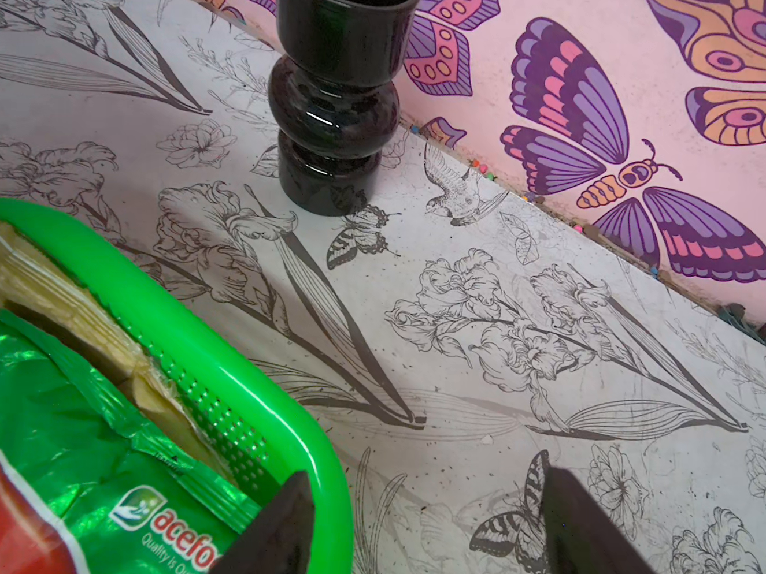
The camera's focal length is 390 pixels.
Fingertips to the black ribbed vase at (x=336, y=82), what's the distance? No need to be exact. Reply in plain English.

Approximately 0.25 m.

